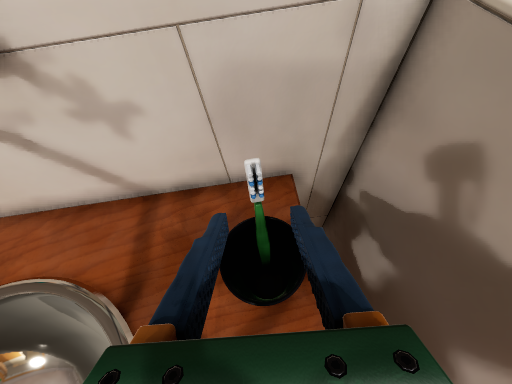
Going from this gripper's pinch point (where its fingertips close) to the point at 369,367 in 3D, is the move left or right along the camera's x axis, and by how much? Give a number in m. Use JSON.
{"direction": "right", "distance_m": 0.022}

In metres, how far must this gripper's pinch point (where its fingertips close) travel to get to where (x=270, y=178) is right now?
0.195

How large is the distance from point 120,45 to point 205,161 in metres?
0.159

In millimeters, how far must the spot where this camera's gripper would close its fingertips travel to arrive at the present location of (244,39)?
155

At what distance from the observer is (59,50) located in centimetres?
17.4

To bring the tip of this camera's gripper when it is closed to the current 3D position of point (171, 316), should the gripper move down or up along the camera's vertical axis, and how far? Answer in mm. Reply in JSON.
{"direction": "down", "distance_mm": 23}

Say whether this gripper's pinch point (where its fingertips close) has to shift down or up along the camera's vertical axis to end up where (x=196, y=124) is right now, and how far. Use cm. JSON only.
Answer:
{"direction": "up", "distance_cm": 10.2}

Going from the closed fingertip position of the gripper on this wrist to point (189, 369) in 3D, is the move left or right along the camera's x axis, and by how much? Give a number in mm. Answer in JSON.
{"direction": "left", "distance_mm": 18}

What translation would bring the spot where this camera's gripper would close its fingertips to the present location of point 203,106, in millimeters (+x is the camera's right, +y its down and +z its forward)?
(-61, -116, 66)

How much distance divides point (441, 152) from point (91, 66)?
320 mm

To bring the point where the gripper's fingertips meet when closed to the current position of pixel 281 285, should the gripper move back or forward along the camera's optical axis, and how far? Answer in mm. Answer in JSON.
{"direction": "forward", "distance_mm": 96}

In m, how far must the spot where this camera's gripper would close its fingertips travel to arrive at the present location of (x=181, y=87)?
0.155

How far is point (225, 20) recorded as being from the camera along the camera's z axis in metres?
0.170

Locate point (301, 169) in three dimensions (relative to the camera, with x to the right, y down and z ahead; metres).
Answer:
(0.077, -0.038, 0.355)

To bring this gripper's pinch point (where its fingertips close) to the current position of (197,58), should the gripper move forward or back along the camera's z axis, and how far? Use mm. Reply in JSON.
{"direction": "forward", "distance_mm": 24}

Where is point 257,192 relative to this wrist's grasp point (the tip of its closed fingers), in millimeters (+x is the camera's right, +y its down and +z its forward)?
(-1, -21, 1)

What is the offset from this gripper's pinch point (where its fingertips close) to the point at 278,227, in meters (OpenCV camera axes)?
(0.020, 0.014, 0.044)

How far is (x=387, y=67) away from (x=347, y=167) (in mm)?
172

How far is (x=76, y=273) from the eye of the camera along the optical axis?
0.300m

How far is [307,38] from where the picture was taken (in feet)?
0.617
